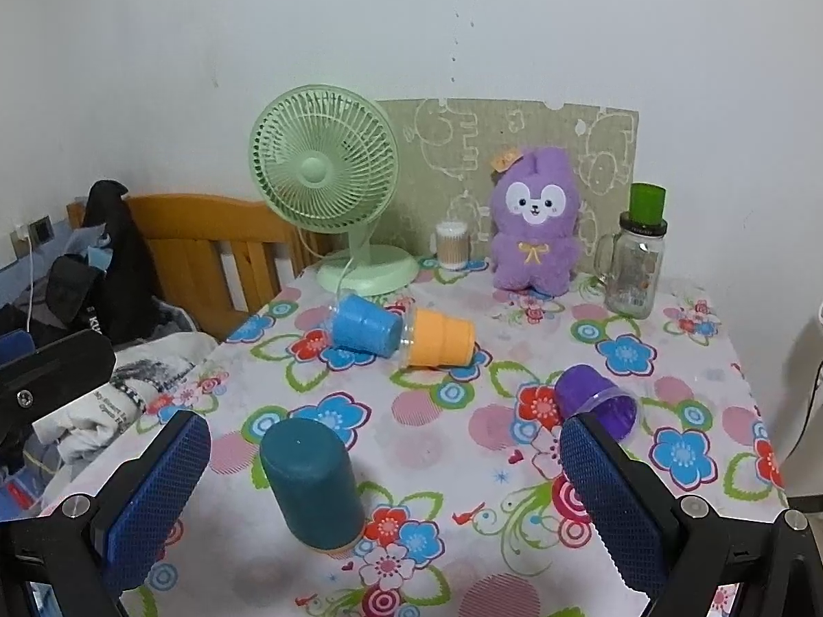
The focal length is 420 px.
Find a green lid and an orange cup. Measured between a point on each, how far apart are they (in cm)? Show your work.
Green lid: at (648, 198), depth ≈ 47.0 cm
Orange cup: at (442, 340), depth ≈ 46.2 cm
Gap in the image plane ≈ 33.7 cm
Depth gap = 47.0 − 46.2 = 0.8 cm
Total distance = √(gap in the image plane² + depth gap²) = √(33.7² + 0.8²) = 33.7 cm
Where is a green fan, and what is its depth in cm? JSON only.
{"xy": [324, 152], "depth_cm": 52.9}
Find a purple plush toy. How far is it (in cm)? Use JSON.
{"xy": [533, 204], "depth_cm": 59.2}
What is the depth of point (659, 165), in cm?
55.6
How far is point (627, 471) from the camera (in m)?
0.079
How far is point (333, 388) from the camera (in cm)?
47.9
